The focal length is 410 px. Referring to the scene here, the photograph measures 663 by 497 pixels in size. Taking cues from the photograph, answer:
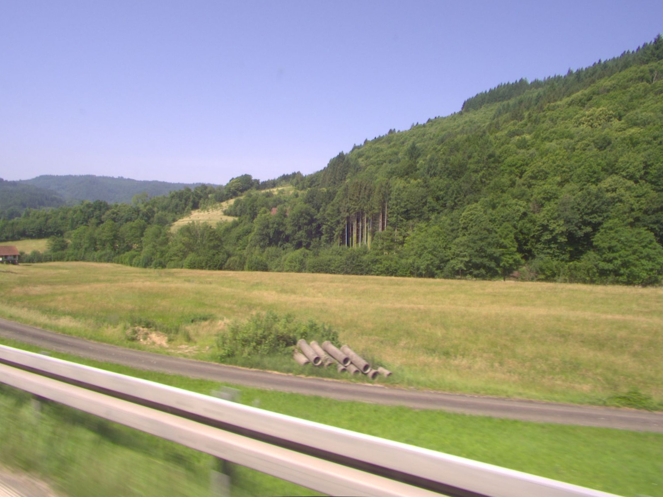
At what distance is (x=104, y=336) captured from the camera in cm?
2864

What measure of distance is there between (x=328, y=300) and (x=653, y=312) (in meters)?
46.0

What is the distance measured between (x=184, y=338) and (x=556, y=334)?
121 feet

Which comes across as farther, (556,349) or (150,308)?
(150,308)

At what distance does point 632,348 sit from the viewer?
38.7 metres

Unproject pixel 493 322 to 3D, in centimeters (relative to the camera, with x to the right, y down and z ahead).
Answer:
(1845, 817, 4697)

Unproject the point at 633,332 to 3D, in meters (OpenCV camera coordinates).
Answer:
(30.82, 8.25, 42.58)

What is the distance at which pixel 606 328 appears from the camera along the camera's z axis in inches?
1764

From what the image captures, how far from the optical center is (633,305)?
2601 inches

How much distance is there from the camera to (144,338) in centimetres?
2986

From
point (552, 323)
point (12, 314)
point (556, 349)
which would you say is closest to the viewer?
point (12, 314)

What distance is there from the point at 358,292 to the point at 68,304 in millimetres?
48384

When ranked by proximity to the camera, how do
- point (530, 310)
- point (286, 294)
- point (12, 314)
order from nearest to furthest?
point (12, 314)
point (530, 310)
point (286, 294)

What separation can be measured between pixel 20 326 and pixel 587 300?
3020 inches

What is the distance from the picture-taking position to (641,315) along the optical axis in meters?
56.0

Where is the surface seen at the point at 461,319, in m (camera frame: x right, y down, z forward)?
(15.35, 8.10, 48.48)

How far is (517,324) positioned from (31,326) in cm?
4637

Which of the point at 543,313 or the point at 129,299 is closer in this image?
the point at 543,313

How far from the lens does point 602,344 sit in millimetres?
39565

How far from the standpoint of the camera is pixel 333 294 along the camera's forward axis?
251ft

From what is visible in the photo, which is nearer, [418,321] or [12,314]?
[12,314]

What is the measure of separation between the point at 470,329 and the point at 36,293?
230 feet

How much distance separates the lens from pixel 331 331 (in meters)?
30.8
